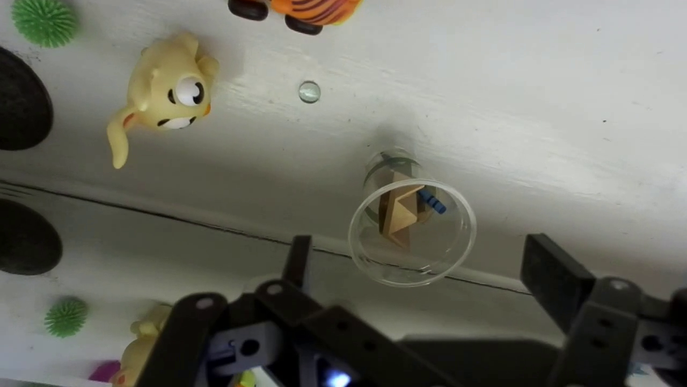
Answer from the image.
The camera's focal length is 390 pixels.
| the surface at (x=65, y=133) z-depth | 0.359 m |
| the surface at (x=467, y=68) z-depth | 0.340 m |
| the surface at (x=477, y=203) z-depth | 0.409 m |
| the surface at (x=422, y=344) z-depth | 0.094 m |
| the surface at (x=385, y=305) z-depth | 0.476 m |
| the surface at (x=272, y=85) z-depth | 0.343 m |
